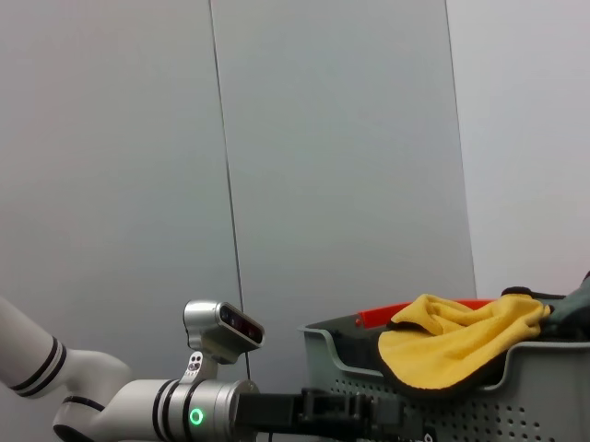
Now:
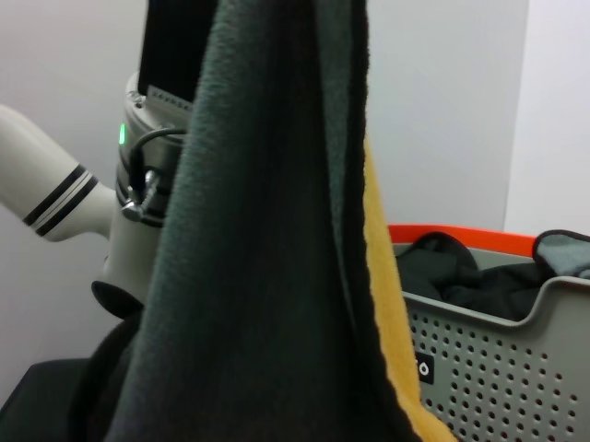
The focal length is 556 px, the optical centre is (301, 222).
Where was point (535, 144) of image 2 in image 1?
[486, 215]
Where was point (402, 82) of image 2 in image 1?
[362, 183]
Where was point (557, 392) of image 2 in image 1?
[538, 438]
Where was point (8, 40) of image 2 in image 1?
[19, 211]
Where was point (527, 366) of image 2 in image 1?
[511, 421]
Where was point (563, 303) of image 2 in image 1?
[527, 363]
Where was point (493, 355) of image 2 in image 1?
[482, 417]
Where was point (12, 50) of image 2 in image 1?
[24, 219]
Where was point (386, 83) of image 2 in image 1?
[348, 186]
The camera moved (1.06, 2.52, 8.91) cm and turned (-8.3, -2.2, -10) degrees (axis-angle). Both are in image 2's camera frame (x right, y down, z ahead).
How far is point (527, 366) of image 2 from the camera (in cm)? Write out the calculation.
Same point in image 1: (511, 421)
Lens distortion: small
Without the rotation = (511, 421) rotated by (8.3, 2.2, 10) degrees = (496, 370)
Disparity in x = 496 - 527 = -31 px
Pixels from centre = 496 - 301 = 195 px
Depth = (focal length * move right - pixels from centre * move ahead) / disparity = (556 * 1.06 - 195 * 8.91) / (-31) = (589.36 - 1737.45) / (-31) = -1148.09 / (-31) = 37.0 cm
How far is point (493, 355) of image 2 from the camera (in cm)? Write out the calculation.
Same point in image 1: (482, 417)
Lens distortion: small
Without the rotation = (482, 417) rotated by (8.3, 2.2, 10) degrees = (469, 361)
Disparity in x = 469 - 493 = -24 px
Pixels from centre = 469 - 301 = 168 px
Depth = (focal length * move right - pixels from centre * move ahead) / disparity = (556 * 1.06 - 168 * 8.91) / (-24) = (589.36 - 1496.88) / (-24) = -907.52 / (-24) = 37.8 cm
